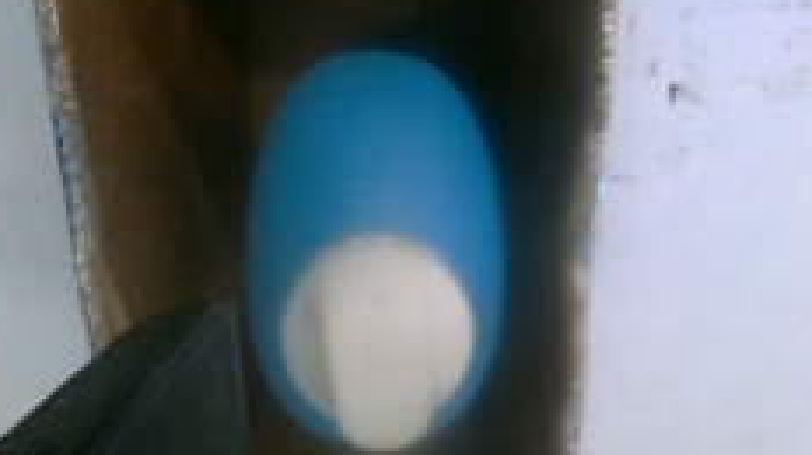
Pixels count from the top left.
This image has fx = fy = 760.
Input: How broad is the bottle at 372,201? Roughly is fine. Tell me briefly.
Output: Approximately 5 centimetres.
